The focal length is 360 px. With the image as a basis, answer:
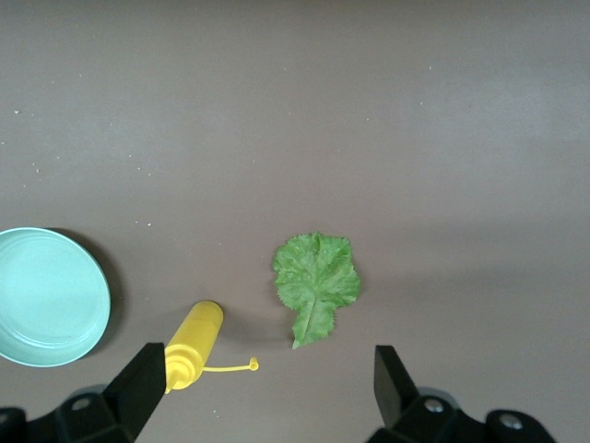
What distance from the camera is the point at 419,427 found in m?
0.094

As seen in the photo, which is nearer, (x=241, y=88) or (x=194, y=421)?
(x=241, y=88)

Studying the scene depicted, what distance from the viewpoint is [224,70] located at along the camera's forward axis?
1.512ft

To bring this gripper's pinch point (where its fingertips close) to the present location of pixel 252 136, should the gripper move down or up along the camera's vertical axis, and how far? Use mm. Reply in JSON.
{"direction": "up", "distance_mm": 175}

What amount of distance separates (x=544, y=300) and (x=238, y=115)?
506 mm

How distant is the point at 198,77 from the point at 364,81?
21.6 cm

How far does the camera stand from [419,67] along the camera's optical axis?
0.462 meters

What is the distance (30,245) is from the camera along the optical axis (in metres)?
0.485

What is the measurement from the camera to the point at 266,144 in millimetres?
476

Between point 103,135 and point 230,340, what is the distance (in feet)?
1.093

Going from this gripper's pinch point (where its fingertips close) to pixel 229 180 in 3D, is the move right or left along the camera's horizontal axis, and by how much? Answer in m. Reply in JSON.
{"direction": "left", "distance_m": 0.081}

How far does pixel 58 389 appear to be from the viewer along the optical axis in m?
0.529

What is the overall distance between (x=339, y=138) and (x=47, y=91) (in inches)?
15.32

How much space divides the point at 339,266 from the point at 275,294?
0.101 metres

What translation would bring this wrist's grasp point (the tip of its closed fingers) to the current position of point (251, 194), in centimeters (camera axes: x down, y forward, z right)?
(-9.9, 32.2, -5.2)

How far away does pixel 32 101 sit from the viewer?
465 mm

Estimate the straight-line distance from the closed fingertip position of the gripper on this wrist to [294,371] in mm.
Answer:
397

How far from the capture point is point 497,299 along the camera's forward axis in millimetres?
511

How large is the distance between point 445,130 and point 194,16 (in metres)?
0.358

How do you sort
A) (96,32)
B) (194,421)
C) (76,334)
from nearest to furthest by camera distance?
(96,32)
(76,334)
(194,421)

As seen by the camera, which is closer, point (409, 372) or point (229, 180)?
point (229, 180)

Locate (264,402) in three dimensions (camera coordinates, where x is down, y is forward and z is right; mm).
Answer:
(271, 535, -50)

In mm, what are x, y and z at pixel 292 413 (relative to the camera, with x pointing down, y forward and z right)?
(289, 538, -7)

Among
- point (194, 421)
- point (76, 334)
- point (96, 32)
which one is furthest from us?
point (194, 421)

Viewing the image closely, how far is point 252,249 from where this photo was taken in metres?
0.498

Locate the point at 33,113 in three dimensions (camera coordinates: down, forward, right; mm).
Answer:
(-146, 467, -349)
